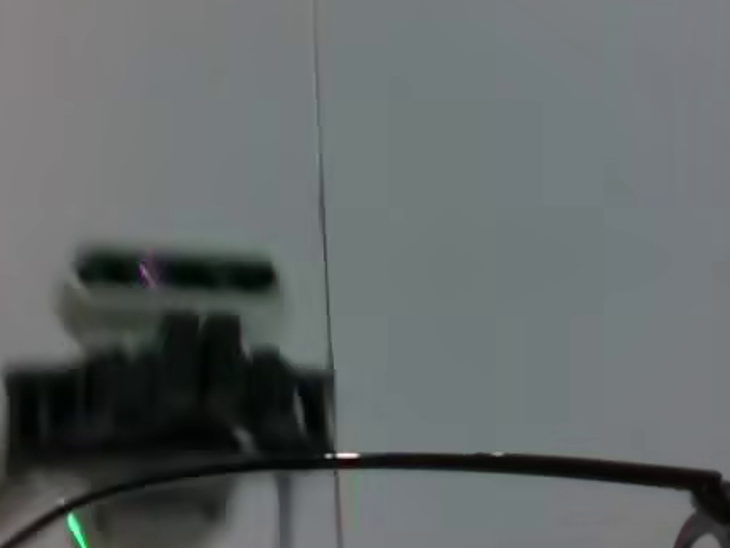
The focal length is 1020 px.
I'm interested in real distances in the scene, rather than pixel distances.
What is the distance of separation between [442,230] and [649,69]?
0.224 m

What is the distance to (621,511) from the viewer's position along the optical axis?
904mm

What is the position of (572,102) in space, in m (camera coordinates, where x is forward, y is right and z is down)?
(0.865, 0.176, -0.146)

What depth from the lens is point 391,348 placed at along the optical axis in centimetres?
86.3

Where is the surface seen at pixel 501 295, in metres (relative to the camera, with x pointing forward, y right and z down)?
(0.875, 0.118, 0.019)

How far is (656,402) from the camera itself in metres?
0.906

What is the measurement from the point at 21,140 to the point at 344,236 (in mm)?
261

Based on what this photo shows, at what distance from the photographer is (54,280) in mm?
814

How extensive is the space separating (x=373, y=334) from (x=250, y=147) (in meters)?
0.185

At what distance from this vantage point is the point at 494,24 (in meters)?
0.847

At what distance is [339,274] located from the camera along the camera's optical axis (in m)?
0.844

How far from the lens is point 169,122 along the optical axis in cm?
82.0

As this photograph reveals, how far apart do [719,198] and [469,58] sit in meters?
0.253

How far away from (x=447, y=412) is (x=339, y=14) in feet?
1.131

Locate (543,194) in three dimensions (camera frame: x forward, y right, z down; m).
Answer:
(0.871, 0.153, -0.068)

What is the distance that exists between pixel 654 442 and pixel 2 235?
0.580m

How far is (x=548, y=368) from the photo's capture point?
88.9cm

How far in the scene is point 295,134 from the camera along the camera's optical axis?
2.738 ft
